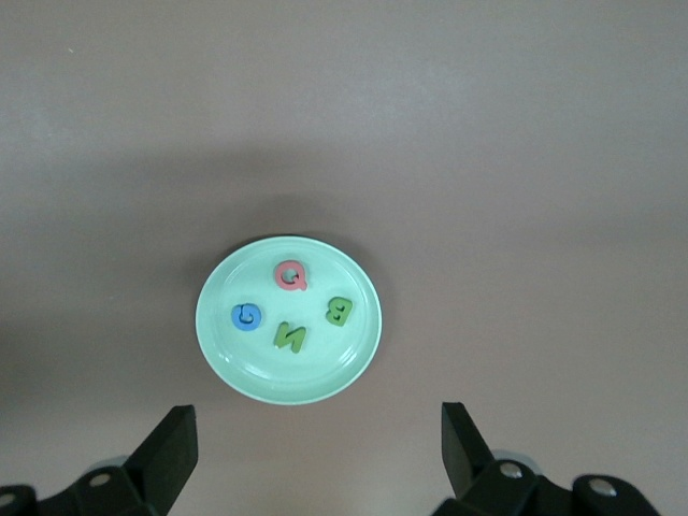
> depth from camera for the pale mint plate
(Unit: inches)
18.4
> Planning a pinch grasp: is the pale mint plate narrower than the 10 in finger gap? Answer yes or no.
Yes.
